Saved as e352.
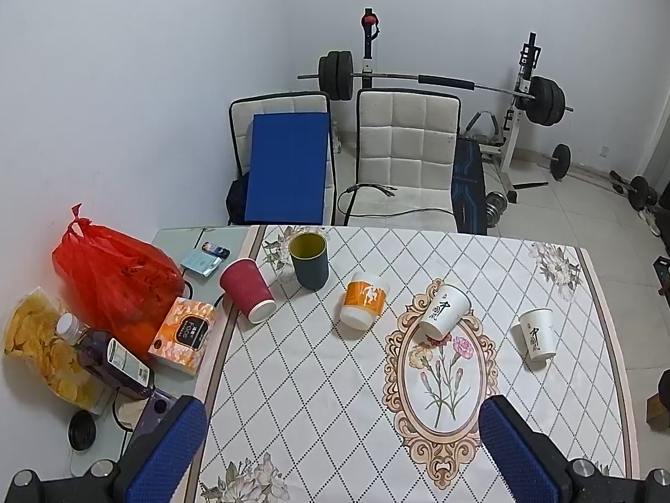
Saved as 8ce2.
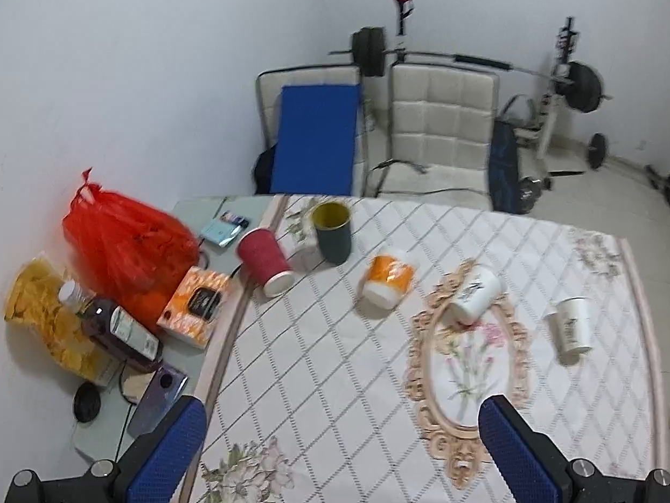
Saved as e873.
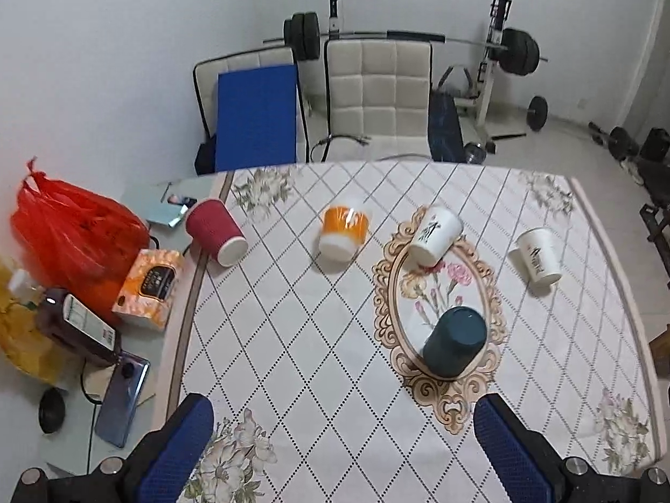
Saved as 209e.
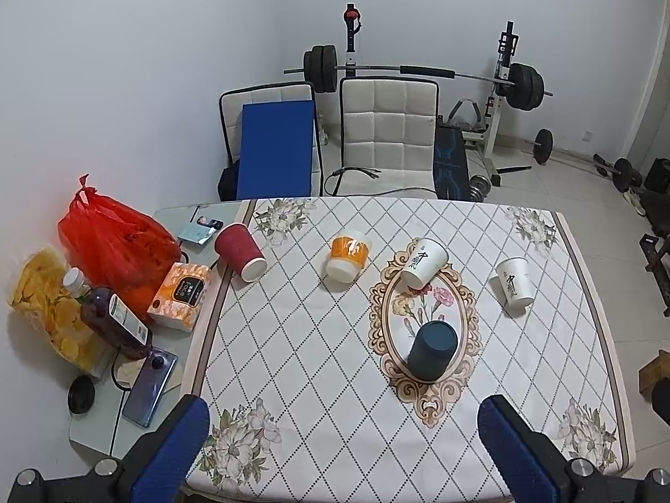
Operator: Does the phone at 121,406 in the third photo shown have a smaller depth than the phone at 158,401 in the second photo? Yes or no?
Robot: Yes
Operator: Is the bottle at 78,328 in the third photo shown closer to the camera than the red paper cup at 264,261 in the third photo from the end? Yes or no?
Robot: Yes
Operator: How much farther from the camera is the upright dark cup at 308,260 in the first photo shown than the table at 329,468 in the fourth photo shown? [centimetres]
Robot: 12.2 centimetres
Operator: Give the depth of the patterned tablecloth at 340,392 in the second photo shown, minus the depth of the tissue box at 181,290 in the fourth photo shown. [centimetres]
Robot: -10.5 centimetres
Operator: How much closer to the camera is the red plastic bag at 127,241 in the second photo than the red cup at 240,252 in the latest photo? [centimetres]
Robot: 13.4 centimetres
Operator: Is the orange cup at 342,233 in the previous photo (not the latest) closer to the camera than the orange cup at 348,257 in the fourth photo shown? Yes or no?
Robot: Yes
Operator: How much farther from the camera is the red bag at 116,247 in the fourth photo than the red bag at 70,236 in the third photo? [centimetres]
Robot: 13.1 centimetres
